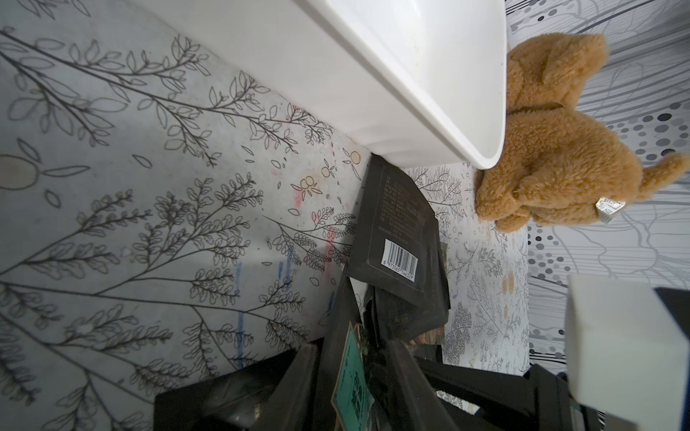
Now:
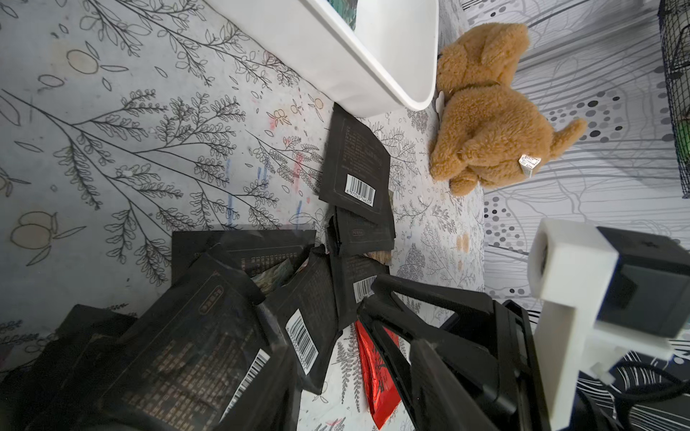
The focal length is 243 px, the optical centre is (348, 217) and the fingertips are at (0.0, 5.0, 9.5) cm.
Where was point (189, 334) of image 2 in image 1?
out of view
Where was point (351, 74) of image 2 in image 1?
[404, 129]
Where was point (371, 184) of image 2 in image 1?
[414, 251]
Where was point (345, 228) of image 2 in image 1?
[386, 318]
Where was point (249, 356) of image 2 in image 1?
out of view
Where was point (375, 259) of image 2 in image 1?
[424, 345]
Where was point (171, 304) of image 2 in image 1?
out of view
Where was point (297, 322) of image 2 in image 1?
out of view
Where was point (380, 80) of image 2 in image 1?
[443, 137]
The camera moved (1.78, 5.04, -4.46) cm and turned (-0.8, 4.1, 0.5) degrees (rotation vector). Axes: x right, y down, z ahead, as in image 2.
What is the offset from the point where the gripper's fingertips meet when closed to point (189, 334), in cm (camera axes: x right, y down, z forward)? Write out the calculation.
In image 1: out of view, so can't triangulate
Depth ≈ 12.0 cm
Right of the camera ≈ -7.9 cm
Down from the camera ≈ 5.4 cm
From the fingertips = (right, down, depth) − fingertips = (-7.9, 5.4, 12.0) − (0.0, 5.0, 9.5) = (-7.9, 0.4, 2.5) cm
Is that point where the fingertips would close? no
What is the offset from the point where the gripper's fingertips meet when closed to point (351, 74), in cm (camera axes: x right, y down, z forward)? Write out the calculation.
In image 1: (404, 129)
Lens distortion: small, but non-square pixels can throw off triangulation
Depth ≈ 16.6 cm
Right of the camera ≈ 0.2 cm
Down from the camera ≈ -9.2 cm
From the fingertips = (right, down, depth) − fingertips = (0.2, -9.2, 16.6) − (0.0, 5.0, 9.5) = (0.2, -14.2, 7.1) cm
Is that point where the fingertips would close? no
